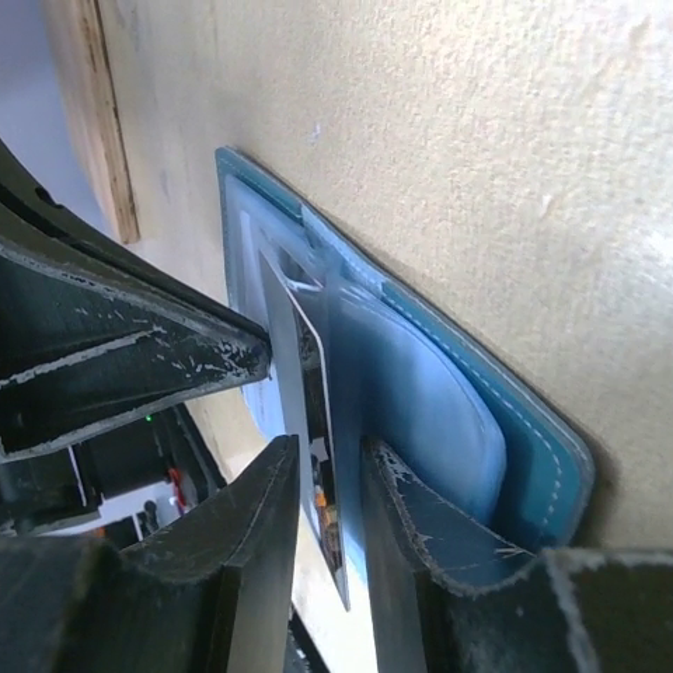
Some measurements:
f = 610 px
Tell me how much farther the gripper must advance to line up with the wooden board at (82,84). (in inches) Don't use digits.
twelve inches
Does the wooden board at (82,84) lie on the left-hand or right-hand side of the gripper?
left
